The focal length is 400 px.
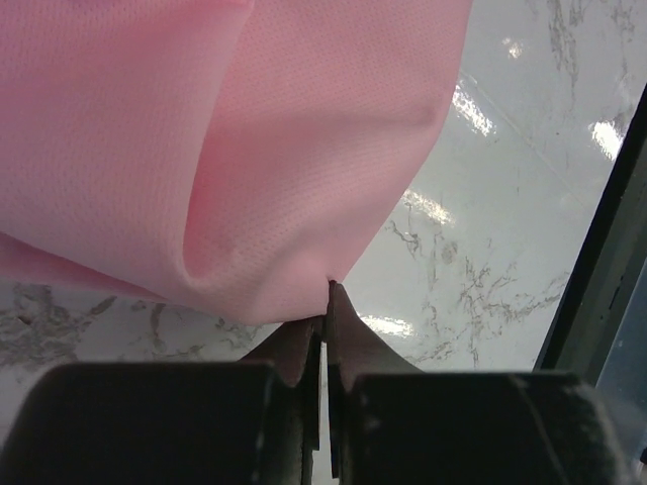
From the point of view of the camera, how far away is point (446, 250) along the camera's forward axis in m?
0.21

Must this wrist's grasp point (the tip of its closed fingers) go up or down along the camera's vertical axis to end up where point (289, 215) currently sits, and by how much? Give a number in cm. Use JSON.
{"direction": "up", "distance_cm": 2.6}

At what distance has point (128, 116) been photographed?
0.09 metres

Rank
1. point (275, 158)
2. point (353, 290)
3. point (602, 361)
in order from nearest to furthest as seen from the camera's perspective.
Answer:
point (275, 158)
point (353, 290)
point (602, 361)

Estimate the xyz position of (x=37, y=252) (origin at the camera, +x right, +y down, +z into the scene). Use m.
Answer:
(-0.073, 0.002, 0.098)

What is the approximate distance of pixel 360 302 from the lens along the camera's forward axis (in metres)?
0.18

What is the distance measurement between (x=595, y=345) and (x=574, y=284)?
0.298 feet

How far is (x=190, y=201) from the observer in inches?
4.06

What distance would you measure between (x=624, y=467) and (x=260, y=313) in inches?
3.46

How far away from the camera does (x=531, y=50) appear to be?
214 mm

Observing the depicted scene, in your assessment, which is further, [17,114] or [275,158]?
[275,158]

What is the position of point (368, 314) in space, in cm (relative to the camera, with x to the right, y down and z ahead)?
(1.8, 3.3, 18.7)

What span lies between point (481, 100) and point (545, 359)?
0.24m

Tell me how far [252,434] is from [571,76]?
293mm

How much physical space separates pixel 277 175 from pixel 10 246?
0.221ft

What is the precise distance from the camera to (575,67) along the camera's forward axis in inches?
9.69

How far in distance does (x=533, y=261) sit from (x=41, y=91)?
0.28m

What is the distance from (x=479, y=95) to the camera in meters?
0.20

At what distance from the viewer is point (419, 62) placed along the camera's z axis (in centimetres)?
14.3

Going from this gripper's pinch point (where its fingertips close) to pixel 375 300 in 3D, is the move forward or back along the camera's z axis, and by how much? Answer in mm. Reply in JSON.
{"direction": "forward", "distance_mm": 38}

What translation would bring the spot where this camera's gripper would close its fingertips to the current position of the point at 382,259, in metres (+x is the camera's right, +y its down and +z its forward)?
(0.026, -0.012, 0.034)

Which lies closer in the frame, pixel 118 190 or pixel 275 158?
pixel 118 190

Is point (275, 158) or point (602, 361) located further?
point (602, 361)

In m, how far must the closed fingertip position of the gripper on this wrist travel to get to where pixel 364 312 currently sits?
0.04

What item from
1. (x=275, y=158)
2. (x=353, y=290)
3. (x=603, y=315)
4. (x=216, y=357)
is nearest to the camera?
(x=275, y=158)

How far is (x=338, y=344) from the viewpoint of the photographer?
0.09m

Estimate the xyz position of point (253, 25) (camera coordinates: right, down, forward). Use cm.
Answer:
(-2.2, -6.4, 11.6)
